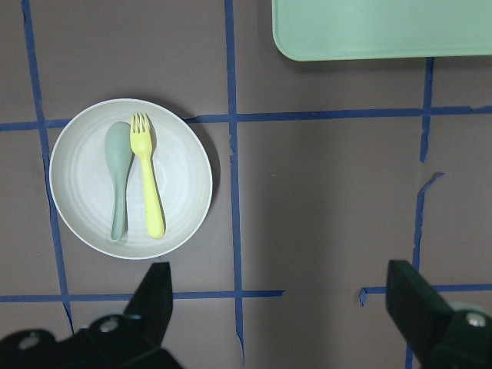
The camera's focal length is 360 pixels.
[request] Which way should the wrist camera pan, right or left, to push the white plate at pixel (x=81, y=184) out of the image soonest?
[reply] Right.
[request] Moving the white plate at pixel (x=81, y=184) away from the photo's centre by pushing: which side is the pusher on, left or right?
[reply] Right.
